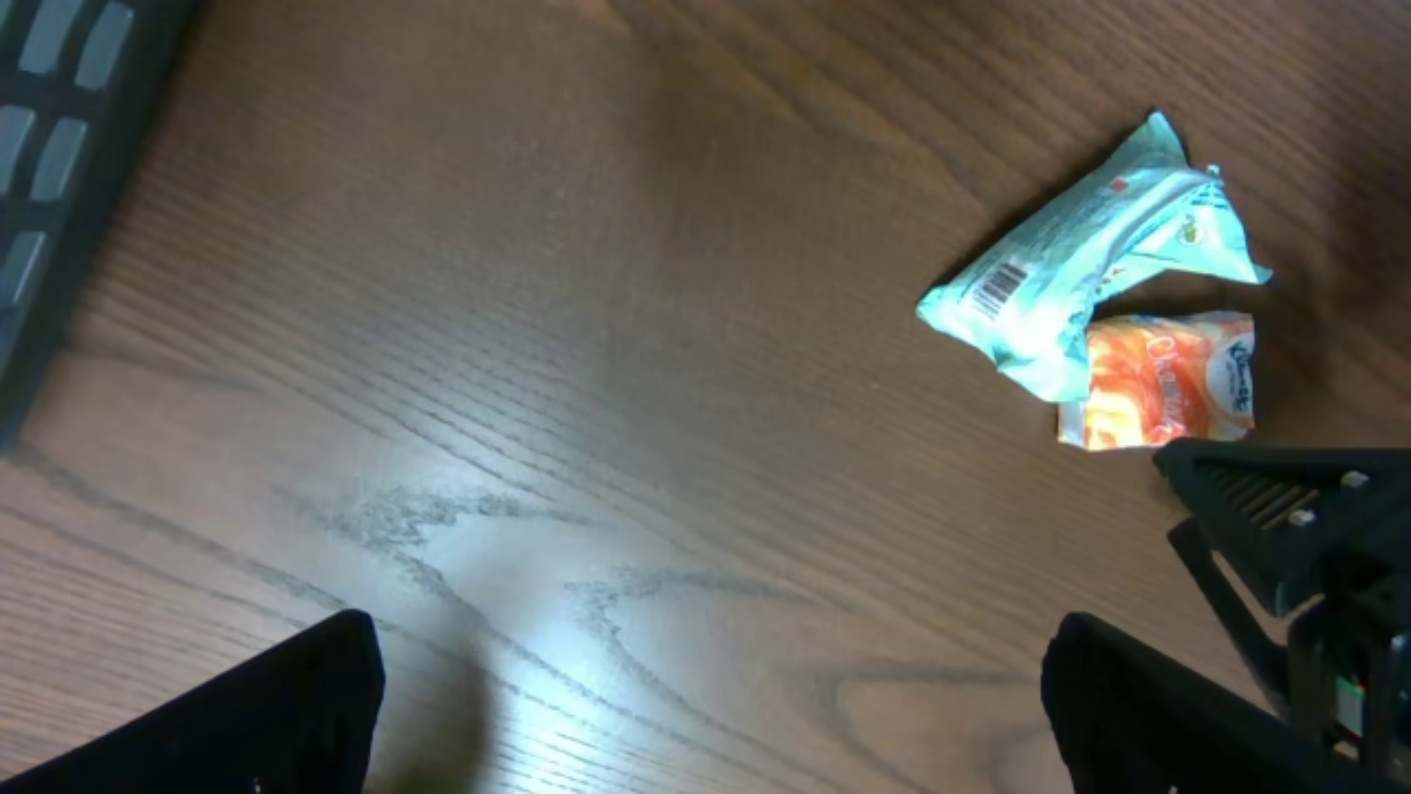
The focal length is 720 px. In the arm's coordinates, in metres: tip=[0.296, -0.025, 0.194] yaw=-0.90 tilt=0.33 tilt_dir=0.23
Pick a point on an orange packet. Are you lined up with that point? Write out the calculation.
Orange packet: at (1173, 378)
Spot straight below the gripper: (636, 404)
Error right in the picture: about 0.216 m
Error up in the picture: about 0.014 m
Picture right, in the arm's axes = (cos(yaw), sin(yaw)) = (cos(-0.90), sin(-0.90)) = (0.622, -0.783)
Picture up, in the arm's axes = (-sin(yaw), cos(yaw)) = (0.783, 0.622)
Move = error right * picture right + error up * picture up = 0.216 * (0.622, -0.783) + 0.014 * (0.783, 0.622) = (0.145, -0.160) m
Target = tip + move = (0.296, -0.025) + (0.145, -0.160) = (0.441, -0.185) m
Distance to move = sqrt(0.145^2 + (-0.160)^2) = 0.216 m
Lined up (within 0.02 m)? 0.216 >= 0.02, so no
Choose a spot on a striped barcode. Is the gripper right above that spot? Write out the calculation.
Striped barcode: at (1006, 276)
Spot straight below the gripper: (636, 404)
Error right in the picture: about 0.143 m
Error up in the picture: about 0.054 m
Picture right, in the arm's axes = (cos(yaw), sin(yaw)) = (cos(-0.90), sin(-0.90)) = (0.622, -0.783)
Picture up, in the arm's axes = (-sin(yaw), cos(yaw)) = (0.783, 0.622)
Move = error right * picture right + error up * picture up = 0.143 * (0.622, -0.783) + 0.054 * (0.783, 0.622) = (0.131, -0.078) m
Target = tip + move = (0.296, -0.025) + (0.131, -0.078) = (0.427, -0.103) m
Distance to move = sqrt(0.131^2 + (-0.078)^2) = 0.152 m
Lined up (within 0.02 m)? 0.152 >= 0.02, so no
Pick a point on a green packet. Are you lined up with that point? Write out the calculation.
Green packet: at (1143, 221)
Spot straight below the gripper: (636, 404)
Error right in the picture: about 0.184 m
Error up in the picture: about 0.074 m
Picture right, in the arm's axes = (cos(yaw), sin(yaw)) = (cos(-0.90), sin(-0.90)) = (0.622, -0.783)
Picture up, in the arm's axes = (-sin(yaw), cos(yaw)) = (0.783, 0.622)
Move = error right * picture right + error up * picture up = 0.184 * (0.622, -0.783) + 0.074 * (0.783, 0.622) = (0.172, -0.098) m
Target = tip + move = (0.296, -0.025) + (0.172, -0.098) = (0.468, -0.123) m
Distance to move = sqrt(0.172^2 + (-0.098)^2) = 0.198 m
Lined up (within 0.02 m)? 0.198 >= 0.02, so no
